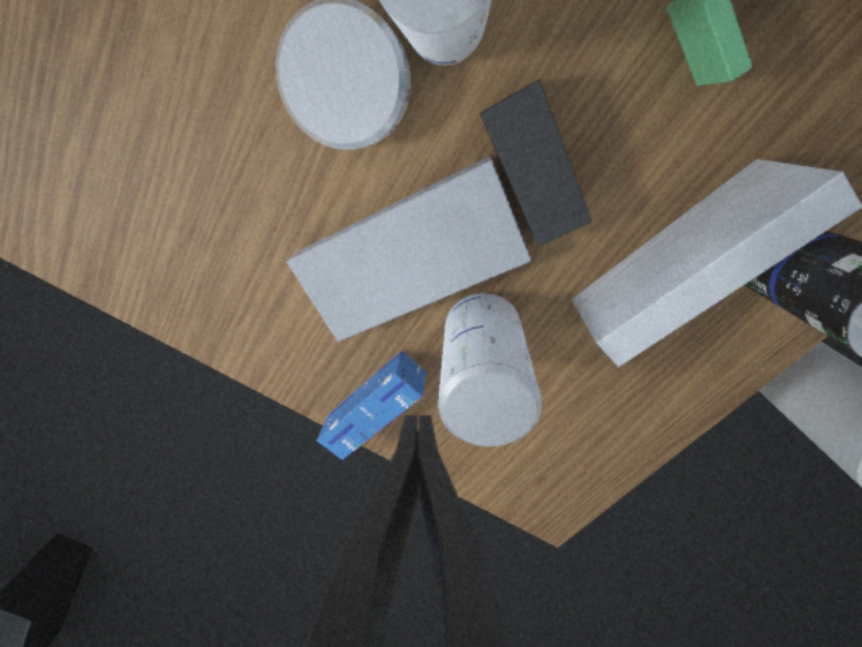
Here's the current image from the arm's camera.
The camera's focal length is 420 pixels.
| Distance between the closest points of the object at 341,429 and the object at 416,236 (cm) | 4.3 cm |
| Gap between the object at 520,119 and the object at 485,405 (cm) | 5.7 cm |
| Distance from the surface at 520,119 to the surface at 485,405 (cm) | 18.3 cm |
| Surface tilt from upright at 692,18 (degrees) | 0° |
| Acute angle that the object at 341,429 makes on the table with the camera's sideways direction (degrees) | 45° |
